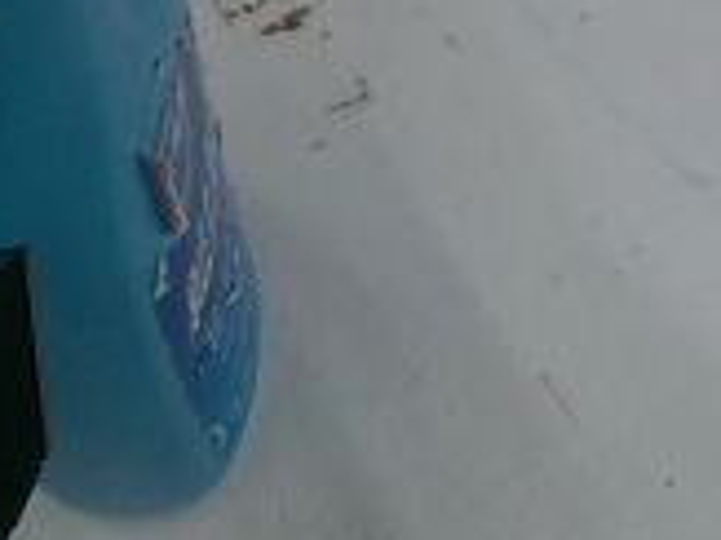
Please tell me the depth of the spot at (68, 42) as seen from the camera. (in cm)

The depth is 11.0cm.

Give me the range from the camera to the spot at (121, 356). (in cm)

That's 15.8cm.

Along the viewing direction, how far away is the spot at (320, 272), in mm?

That's 240mm.

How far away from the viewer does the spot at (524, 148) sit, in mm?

I'd say 259mm.

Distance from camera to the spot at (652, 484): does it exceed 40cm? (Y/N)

N

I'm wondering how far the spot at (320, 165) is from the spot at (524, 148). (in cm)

roughly 5.5cm

